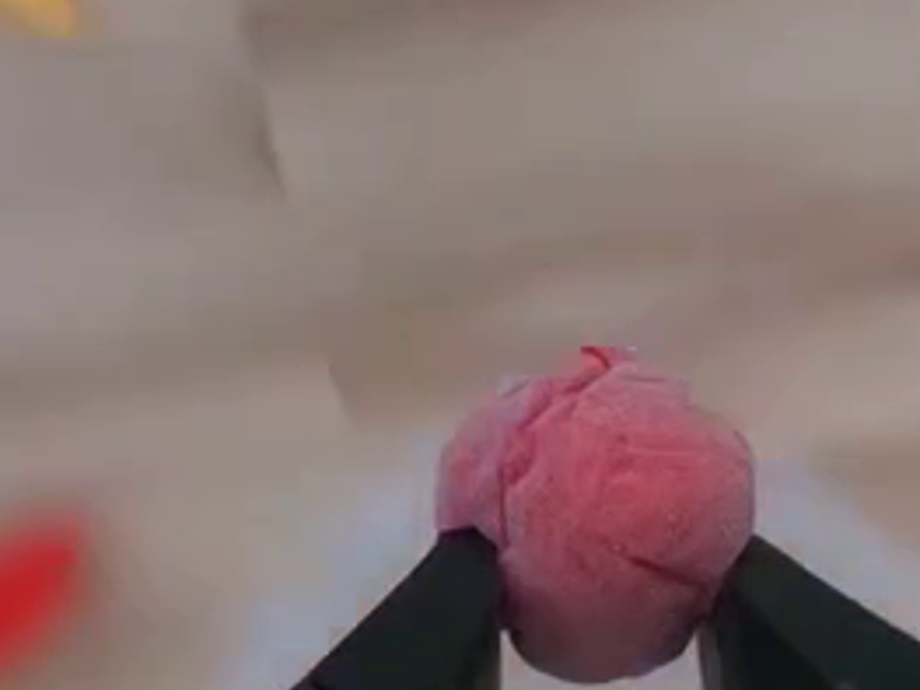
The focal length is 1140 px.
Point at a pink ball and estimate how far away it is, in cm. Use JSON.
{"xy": [589, 464], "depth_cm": 9.6}
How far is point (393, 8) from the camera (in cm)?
25.2
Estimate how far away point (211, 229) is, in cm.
26.7
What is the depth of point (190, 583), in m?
0.292
